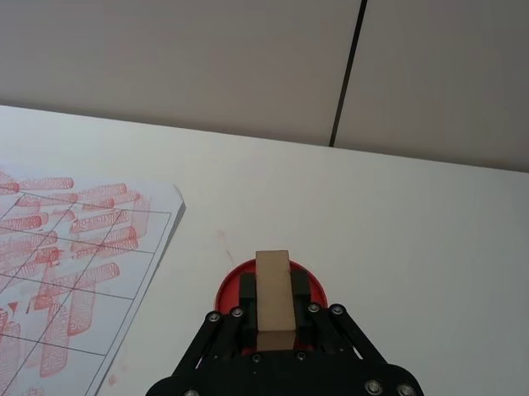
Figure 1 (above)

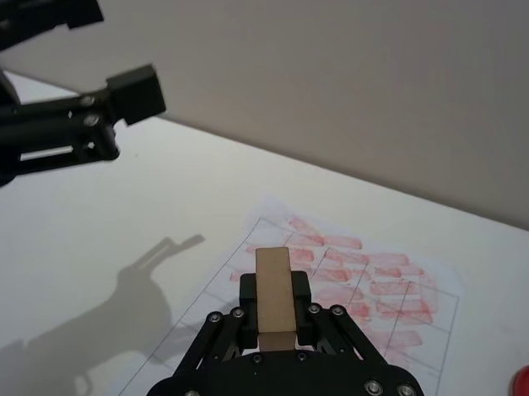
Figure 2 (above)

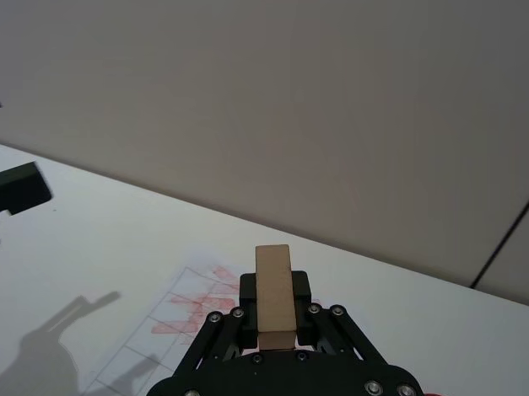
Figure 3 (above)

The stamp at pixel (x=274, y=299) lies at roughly 15.7 centimeters from the camera.
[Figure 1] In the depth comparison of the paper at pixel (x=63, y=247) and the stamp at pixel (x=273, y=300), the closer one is the stamp.
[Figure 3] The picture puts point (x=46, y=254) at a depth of 37.3 centimeters.
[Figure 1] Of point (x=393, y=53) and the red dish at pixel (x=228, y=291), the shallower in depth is the red dish at pixel (x=228, y=291).
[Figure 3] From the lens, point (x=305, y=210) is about 40.4 centimeters away.
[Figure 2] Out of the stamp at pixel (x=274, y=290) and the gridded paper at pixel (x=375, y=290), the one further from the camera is the gridded paper.
